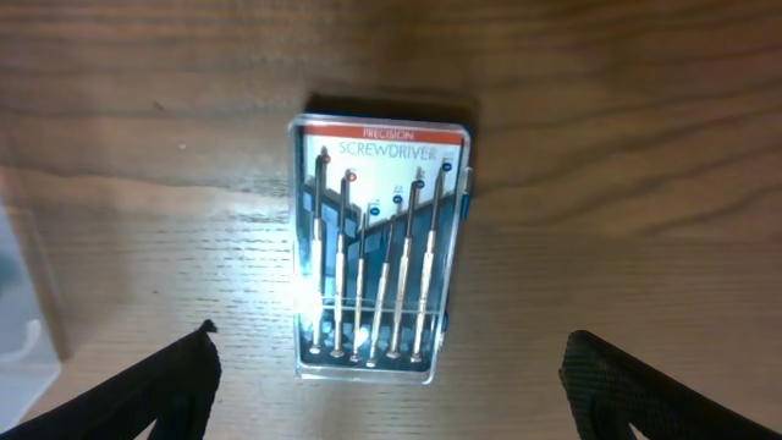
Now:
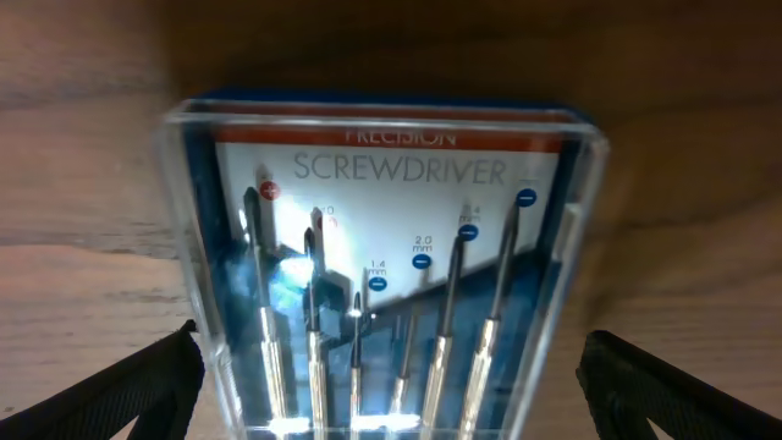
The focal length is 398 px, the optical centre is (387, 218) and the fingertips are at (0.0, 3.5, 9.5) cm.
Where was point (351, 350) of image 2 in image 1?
[359, 246]
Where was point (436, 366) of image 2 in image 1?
[404, 258]
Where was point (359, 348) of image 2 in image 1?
[363, 247]
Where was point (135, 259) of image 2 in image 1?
[250, 195]
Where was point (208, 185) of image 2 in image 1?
[299, 156]
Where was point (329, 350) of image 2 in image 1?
[348, 245]
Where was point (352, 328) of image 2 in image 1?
[360, 234]
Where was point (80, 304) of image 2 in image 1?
[214, 221]
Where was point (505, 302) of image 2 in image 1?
[437, 222]
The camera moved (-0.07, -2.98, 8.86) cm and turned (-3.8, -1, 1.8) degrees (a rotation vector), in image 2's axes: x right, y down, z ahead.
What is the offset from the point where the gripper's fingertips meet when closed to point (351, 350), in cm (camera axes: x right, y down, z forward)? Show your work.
Match in image 1: (359, 246)
Lens distortion: small
Without the rotation = (359, 246) rotated by (3.8, 1, -1.8) degrees = (367, 220)
Shift in y = 220 − 350 = -130 px
Pixels from centre = 220 − 218 = 2 px
Depth = (focal length × move down − pixels from centre × move ahead) / shift = (398 × (-2.98) − 2 × 8.86) / (-130) = (-1186.04 − 17.72) / (-130) = -1203.76 / (-130) = 9.3 cm
Right of the camera = (x − centre x) × depth / focal length = (351 − 387) × 9.3 / 398 = -0.8 cm
Down from the camera = (y − centre y) × depth / focal length = (350 − 218) × 9.3 / 398 = 3.1 cm
Offset = (right, down, depth) − fingertips = (-0.8, 3.1, 9.3) − (0.0, 3.5, 9.5) = (-0.8, -0.4, -0.2) cm
Between the fingers? yes
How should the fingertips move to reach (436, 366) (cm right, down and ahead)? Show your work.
Match in image 1: (404, 258)
Lens distortion: small
Without the rotation = (404, 258) rotated by (3.8, 1, -1.8) degrees = (412, 231)
Shift in y = 231 − 366 = -135 px
Pixels from centre = 231 − 218 = 13 px
Depth = (focal length × move down − pixels from centre × move ahead) / shift = (398 × (-2.98) − 13 × 8.86) / (-135) = (-1186.04 − 115.18) / (-135) = -1301.22 / (-135) = 9.6 cm
Right of the camera = (x − centre x) × depth / focal length = (436 − 387) × 9.6 / 398 = 1.2 cm
Down from the camera = (y − centre y) × depth / focal length = (366 − 218) × 9.6 / 398 = 3.6 cm
Offset = (right, down, depth) − fingertips = (1.2, 3.6, 9.6) − (0.0, 3.5, 9.5) = (1.2, 0.1, 0.1) cm
Between the fingers? yes
